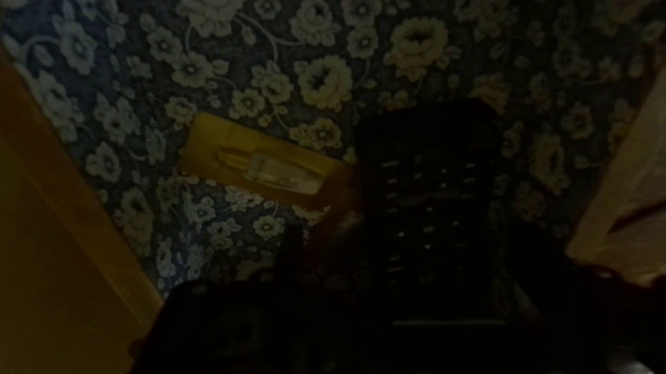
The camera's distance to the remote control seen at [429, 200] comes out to 159 mm.
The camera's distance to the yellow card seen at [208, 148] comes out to 154 mm.
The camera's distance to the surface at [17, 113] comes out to 85 mm.
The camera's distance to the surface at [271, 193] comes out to 173 mm.
